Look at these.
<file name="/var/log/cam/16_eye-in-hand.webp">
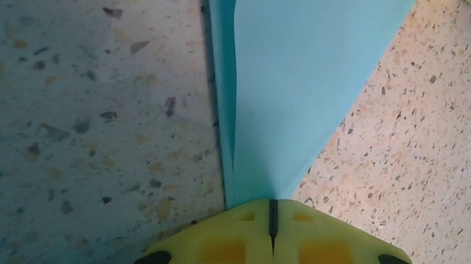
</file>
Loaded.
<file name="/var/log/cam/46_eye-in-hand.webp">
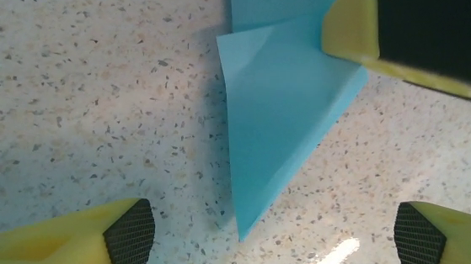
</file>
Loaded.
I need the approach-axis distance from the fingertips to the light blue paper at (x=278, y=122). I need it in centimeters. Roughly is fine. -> ~6 cm
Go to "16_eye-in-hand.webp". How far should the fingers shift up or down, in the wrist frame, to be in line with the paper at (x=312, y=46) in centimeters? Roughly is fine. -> 4 cm up
